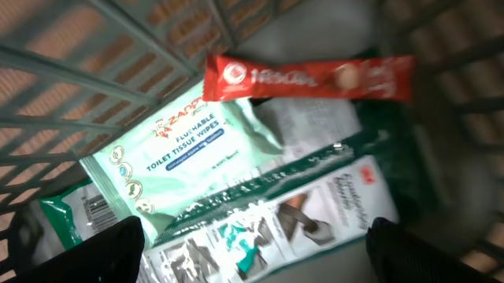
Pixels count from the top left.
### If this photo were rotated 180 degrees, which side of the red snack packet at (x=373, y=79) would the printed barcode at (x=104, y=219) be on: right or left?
Right.

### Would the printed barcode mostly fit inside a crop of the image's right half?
No.

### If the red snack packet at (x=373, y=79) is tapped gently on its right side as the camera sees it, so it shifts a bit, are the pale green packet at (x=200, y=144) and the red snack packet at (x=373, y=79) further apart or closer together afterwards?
Closer together.

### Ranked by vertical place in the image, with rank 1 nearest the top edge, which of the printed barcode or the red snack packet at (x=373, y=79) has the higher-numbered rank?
The printed barcode.

